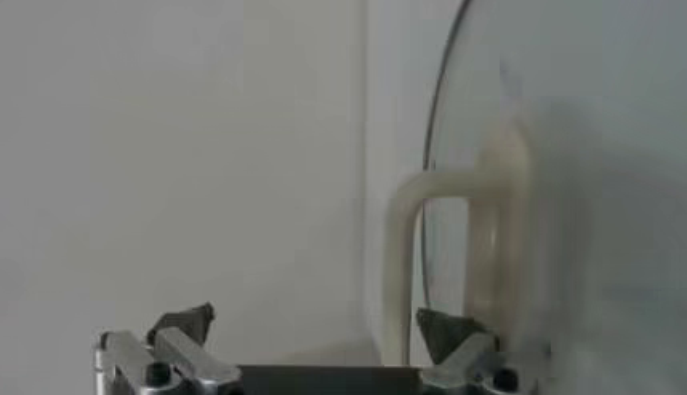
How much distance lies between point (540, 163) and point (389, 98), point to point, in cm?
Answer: 19.7 centimeters
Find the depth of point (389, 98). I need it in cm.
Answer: 41.5 centimeters
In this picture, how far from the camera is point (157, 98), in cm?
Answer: 46.8 centimeters
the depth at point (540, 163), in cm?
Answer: 23.5 centimeters
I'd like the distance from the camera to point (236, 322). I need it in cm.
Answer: 54.9 centimeters
